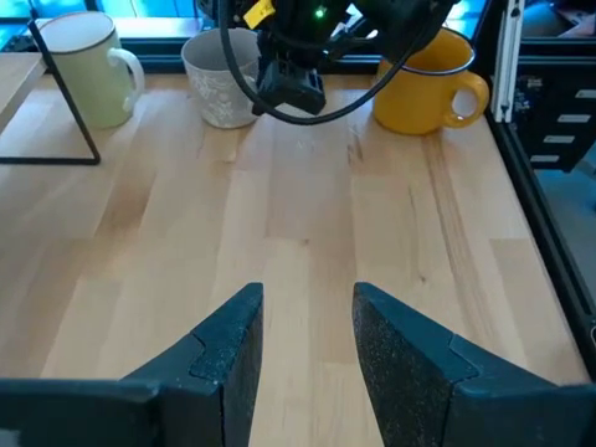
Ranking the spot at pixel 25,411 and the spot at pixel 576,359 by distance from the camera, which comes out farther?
the spot at pixel 576,359
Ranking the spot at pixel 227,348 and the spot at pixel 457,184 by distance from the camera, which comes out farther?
the spot at pixel 457,184
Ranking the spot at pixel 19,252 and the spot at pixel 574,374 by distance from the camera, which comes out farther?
the spot at pixel 19,252
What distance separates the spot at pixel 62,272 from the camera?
40.3 centimetres
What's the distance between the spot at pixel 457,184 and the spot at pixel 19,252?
50.6 centimetres
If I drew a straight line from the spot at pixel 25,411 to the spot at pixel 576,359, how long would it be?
44.1 centimetres
